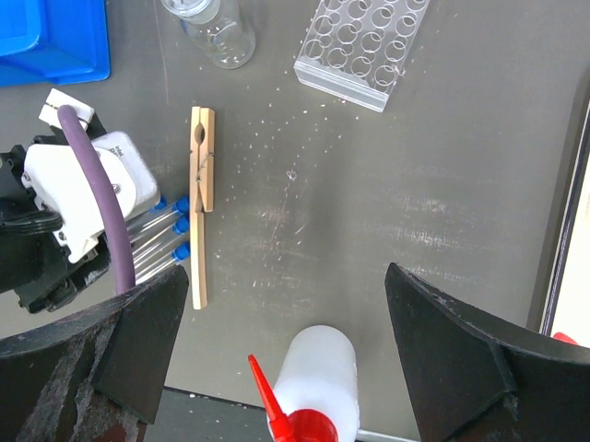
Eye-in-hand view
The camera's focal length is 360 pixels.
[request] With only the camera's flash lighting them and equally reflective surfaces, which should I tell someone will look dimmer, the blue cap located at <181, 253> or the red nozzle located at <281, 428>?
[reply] The blue cap.
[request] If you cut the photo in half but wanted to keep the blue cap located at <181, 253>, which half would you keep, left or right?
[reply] Left.
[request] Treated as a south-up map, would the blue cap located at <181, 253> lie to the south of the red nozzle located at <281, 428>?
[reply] Yes.
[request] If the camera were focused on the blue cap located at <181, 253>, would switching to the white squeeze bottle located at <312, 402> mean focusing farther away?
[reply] No.
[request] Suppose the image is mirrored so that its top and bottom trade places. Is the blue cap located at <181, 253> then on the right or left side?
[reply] Left.
